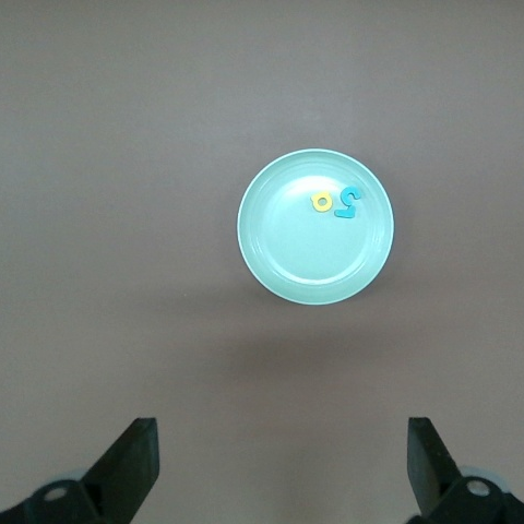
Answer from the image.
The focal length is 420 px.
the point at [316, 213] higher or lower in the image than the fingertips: Higher.
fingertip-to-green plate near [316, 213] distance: 16.2 inches.
